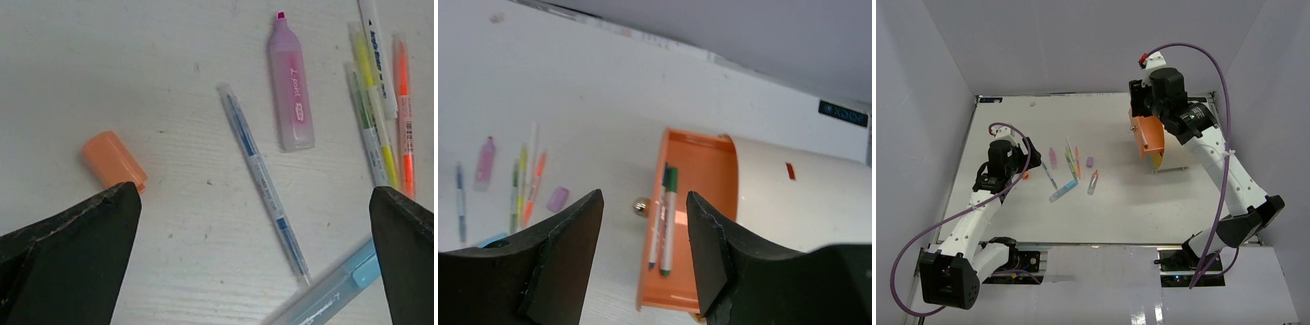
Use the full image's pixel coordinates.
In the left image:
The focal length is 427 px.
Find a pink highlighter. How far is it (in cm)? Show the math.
Location: (289, 93)
Edge pixels: (278, 12), (298, 149)
Size in the image = √((298 − 278)² + (149 − 12)²) = 138 px
Real size ≈ 10.3 cm
Distance from the camera = focal length × real size ÷ size in the image = 427 × 10.3 ÷ 138 = 31.9 cm
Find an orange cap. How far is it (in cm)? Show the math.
Location: (114, 159)
Edge pixels: (97, 179), (131, 154)
Size in the image = √((131 − 97)² + (179 − 154)²) = 42 px
Real size ≈ 2.5 cm
Distance from the camera = focal length × real size ÷ size in the image = 427 × 2.5 ÷ 42 = 25.4 cm
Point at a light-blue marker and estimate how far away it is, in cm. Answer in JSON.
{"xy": [321, 310], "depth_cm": 29.7}
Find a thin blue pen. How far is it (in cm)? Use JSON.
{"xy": [263, 181], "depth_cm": 30.2}
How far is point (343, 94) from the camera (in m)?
0.33
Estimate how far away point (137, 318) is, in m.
0.27
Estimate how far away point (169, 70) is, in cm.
29.2
